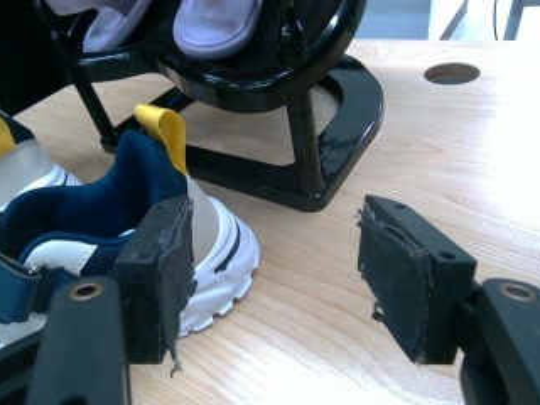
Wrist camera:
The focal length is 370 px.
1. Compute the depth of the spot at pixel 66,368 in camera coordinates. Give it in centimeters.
5.0 centimeters
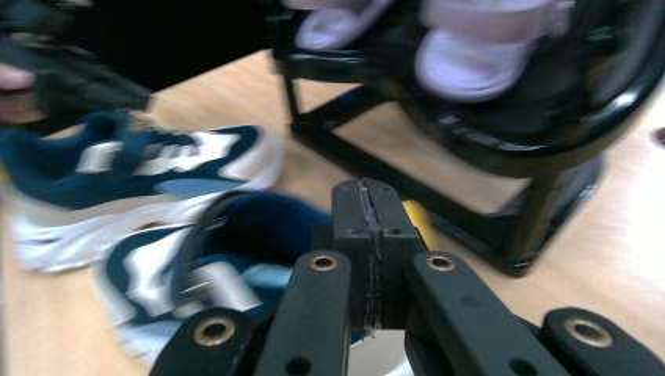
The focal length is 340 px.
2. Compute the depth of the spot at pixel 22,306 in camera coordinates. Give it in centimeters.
25.6 centimeters
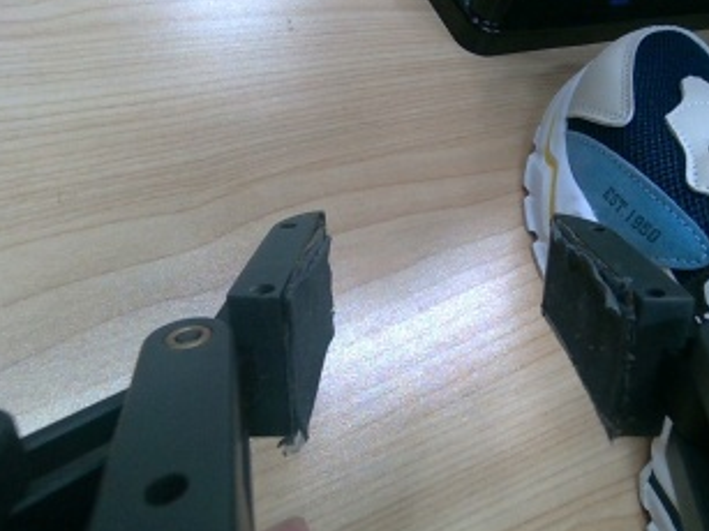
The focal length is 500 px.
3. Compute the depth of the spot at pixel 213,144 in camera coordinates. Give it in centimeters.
16.8 centimeters
